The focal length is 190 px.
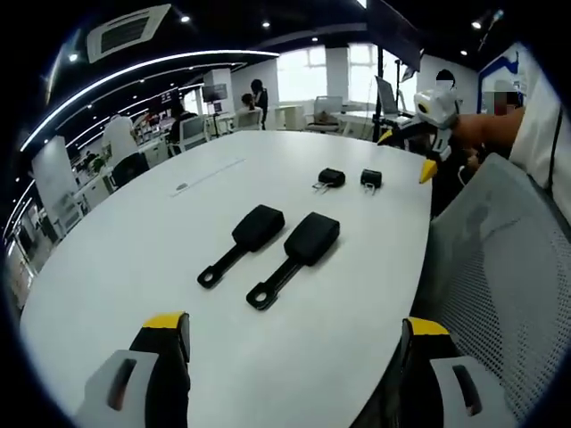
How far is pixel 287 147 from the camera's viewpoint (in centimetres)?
65.7

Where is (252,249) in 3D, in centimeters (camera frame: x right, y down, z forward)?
(-5.7, 3.2, 26.2)

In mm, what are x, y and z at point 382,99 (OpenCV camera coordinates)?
(532, -759, 846)

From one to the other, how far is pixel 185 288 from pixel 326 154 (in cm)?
53.9

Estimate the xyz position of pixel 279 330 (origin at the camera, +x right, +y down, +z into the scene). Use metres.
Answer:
(-0.014, 0.107, 0.175)

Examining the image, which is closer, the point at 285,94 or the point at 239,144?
the point at 239,144

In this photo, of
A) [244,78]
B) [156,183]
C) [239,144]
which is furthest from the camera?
[244,78]

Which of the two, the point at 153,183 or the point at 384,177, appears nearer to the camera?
the point at 384,177

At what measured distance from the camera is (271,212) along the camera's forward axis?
11.25 inches

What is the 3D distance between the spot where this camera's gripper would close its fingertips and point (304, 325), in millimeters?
77

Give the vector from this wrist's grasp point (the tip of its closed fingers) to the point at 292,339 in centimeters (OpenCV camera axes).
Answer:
(-0.4, 5.5, 5.1)

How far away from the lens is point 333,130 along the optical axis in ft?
8.582

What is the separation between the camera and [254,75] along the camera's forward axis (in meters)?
4.002

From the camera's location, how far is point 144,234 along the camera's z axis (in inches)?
12.28

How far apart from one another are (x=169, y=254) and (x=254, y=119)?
2.693m

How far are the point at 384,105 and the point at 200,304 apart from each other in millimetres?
1262

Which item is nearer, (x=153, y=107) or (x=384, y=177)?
(x=384, y=177)

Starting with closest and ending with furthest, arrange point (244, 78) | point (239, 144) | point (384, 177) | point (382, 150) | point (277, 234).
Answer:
point (277, 234) < point (384, 177) < point (382, 150) < point (239, 144) < point (244, 78)

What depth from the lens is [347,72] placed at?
120.84 inches

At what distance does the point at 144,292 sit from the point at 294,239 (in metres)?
0.239

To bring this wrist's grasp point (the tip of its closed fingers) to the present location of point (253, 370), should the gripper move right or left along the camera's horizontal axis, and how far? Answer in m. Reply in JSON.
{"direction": "left", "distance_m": 0.041}

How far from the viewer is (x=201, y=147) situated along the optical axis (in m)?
0.863

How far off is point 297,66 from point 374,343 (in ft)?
17.549

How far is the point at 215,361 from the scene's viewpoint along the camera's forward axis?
144 millimetres

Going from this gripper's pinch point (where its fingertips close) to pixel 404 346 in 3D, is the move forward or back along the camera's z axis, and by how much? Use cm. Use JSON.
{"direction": "back", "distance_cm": 4.3}

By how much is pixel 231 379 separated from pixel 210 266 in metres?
0.153

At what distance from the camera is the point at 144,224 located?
34.2cm
